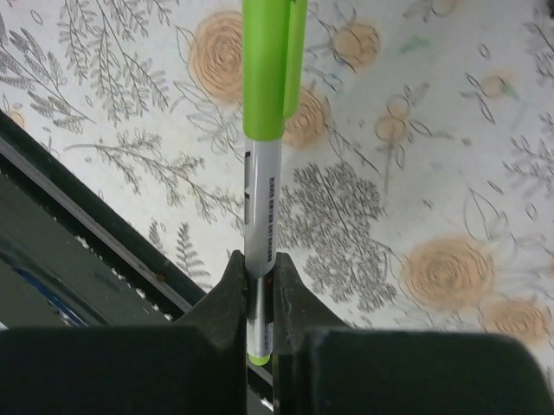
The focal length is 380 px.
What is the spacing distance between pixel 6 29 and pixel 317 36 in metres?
0.17

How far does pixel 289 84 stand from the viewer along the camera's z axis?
0.09 metres

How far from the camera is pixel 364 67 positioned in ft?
0.53

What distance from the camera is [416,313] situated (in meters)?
0.20

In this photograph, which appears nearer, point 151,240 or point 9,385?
point 9,385

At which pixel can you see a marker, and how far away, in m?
(264, 173), 0.102 m

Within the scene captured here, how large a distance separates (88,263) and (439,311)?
0.695ft

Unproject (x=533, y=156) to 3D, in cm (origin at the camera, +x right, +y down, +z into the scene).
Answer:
(10.6, -2.1, 15.7)

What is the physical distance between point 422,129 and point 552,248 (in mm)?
79

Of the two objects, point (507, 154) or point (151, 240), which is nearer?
point (507, 154)

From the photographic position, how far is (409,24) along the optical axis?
0.496 ft

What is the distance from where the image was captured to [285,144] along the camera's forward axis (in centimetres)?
18.1

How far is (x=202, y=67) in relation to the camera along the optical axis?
0.18 meters

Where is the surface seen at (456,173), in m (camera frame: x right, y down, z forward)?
(0.079, -0.015, 0.167)

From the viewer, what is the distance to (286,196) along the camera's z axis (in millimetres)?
190

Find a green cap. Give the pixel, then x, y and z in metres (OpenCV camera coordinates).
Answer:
[270, 69], at (-0.002, -0.032, 0.086)

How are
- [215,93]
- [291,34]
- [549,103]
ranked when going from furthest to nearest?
1. [215,93]
2. [549,103]
3. [291,34]

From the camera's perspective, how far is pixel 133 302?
0.24m

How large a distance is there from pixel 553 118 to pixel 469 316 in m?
0.10
